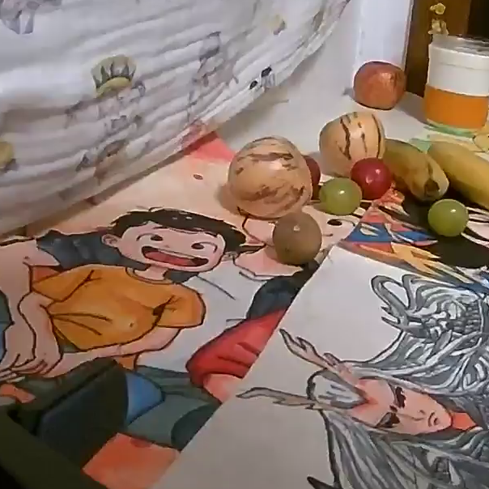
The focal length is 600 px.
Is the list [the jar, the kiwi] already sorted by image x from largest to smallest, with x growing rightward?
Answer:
yes
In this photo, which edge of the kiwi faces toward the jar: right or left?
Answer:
right
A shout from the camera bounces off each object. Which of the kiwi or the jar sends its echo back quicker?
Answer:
the kiwi
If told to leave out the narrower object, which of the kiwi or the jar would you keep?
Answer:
the jar
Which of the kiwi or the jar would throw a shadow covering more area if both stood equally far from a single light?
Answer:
the jar
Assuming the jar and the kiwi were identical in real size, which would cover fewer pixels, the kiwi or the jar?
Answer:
the jar
